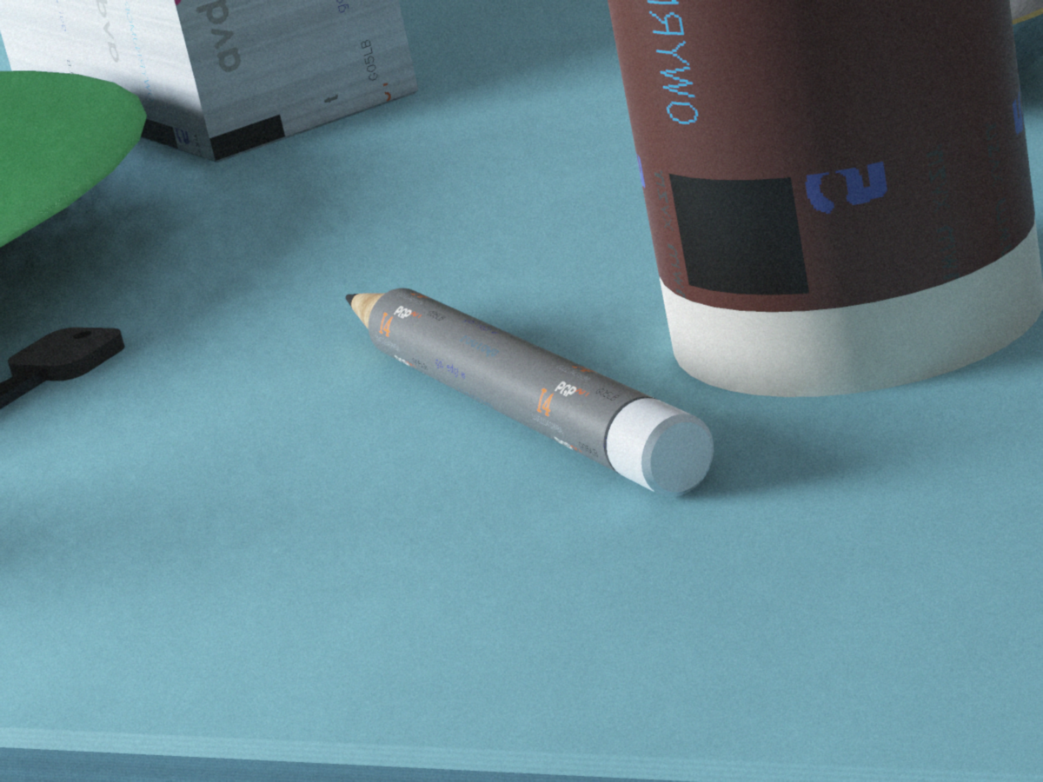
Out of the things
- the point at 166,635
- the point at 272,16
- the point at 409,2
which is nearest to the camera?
the point at 166,635

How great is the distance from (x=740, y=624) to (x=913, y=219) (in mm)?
85

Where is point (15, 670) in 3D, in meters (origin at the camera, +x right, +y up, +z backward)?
(-0.074, -0.041, -0.336)

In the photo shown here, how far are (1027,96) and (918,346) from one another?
6.00 inches

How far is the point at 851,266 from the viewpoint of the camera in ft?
1.183

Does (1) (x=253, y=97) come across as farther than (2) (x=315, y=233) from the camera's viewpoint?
Yes

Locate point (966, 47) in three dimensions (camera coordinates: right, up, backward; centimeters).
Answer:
(6.9, 5.3, -35.5)

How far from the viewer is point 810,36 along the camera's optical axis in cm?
34.7

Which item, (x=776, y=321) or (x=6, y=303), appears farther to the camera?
(x=6, y=303)

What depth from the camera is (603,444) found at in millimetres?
350

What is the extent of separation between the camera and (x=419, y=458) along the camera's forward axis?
0.380 meters

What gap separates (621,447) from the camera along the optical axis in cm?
34.6

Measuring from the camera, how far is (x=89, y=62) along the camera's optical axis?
63.6cm

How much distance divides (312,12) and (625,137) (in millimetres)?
103

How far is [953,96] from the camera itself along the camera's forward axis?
35.6cm

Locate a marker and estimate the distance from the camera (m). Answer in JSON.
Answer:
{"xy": [541, 390], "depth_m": 0.367}

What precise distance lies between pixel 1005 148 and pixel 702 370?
6.2 cm

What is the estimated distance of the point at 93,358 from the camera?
17.88 inches
